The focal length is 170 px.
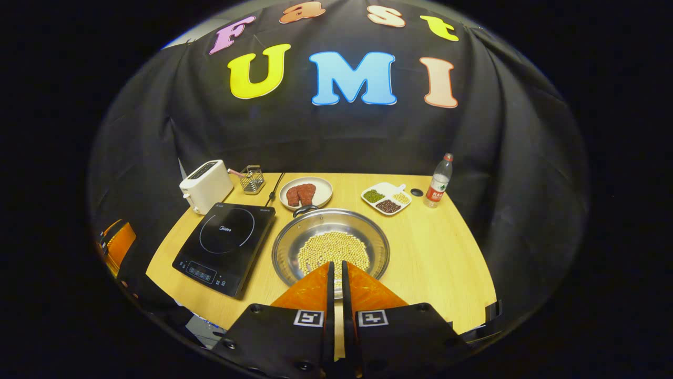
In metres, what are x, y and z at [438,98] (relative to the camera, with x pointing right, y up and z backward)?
(0.458, 0.488, -0.549)

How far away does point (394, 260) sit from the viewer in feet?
1.275

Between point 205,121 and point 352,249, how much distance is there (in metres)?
0.990

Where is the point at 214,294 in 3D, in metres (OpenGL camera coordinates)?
(-0.335, -0.310, -0.282)

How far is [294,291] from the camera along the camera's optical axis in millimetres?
90

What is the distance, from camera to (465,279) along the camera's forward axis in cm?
29.2

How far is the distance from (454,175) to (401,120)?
43.3cm

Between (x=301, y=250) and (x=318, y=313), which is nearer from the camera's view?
(x=318, y=313)

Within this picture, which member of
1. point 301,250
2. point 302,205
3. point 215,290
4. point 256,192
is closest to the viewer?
point 215,290

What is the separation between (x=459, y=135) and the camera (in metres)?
0.629

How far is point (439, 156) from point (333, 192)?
1.853 feet

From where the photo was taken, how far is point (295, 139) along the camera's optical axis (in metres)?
0.703

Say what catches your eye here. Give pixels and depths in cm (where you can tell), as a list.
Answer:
- black induction cooktop (224, 243): 37.4 cm
- cord (273, 192)
- wire basket (252, 179)
- divided dish (386, 199): 58.9 cm
- white toaster (206, 186): 51.1 cm
- bottle (439, 182): 48.8 cm

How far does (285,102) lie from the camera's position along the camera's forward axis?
59.5 cm

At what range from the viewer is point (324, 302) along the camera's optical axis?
8.0 cm

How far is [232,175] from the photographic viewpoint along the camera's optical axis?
82.0 cm

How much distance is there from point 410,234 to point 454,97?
0.736 m

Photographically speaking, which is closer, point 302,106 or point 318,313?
point 318,313
